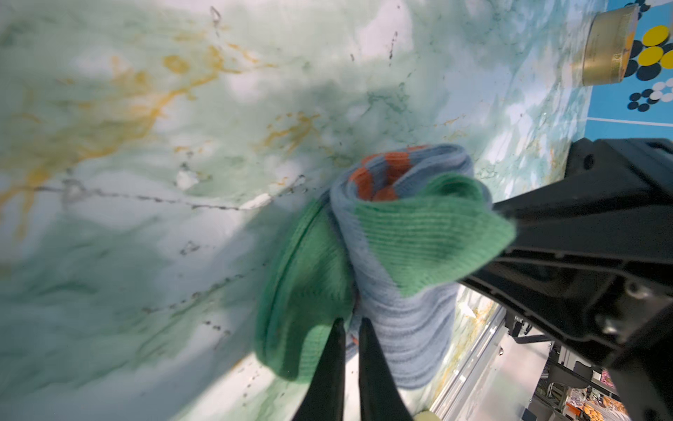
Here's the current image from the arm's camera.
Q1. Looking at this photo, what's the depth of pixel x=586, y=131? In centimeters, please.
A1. The estimated depth of pixel x=586, y=131 from the camera is 49.6 cm.

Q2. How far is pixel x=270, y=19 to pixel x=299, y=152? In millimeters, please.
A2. The 3D distance between pixel x=270, y=19 and pixel x=299, y=152 comes to 41 mm.

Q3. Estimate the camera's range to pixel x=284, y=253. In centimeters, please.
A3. The camera sees pixel x=284, y=253 at a depth of 8.9 cm.

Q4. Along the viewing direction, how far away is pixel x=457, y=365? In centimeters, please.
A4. Along the camera's viewing axis, pixel x=457, y=365 is 24.4 cm out.

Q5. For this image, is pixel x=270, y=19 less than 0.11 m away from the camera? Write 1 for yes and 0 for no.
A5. 1

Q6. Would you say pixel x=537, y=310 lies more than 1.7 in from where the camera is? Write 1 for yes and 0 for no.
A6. 1

